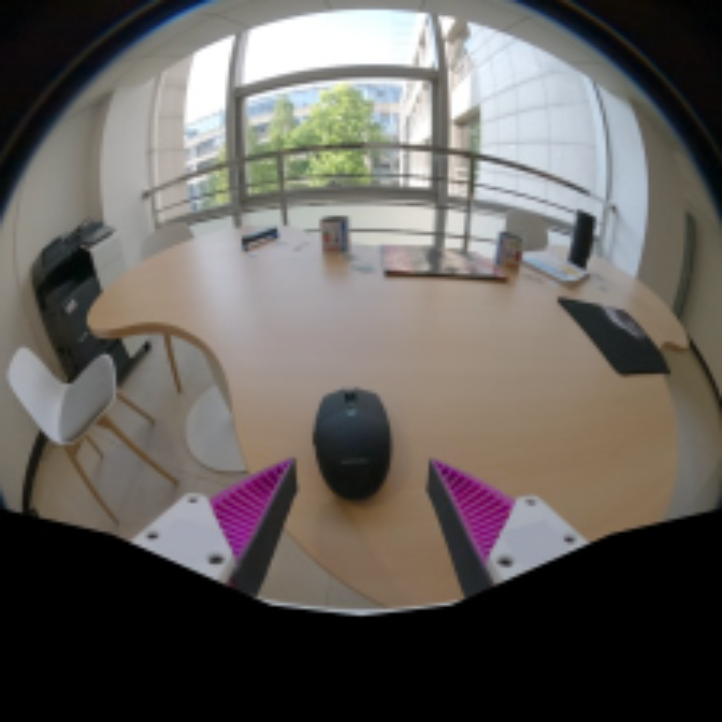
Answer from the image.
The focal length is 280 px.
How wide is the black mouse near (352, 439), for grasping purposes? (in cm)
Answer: 5.6 centimeters
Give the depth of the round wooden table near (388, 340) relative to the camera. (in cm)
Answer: 37.2 centimeters
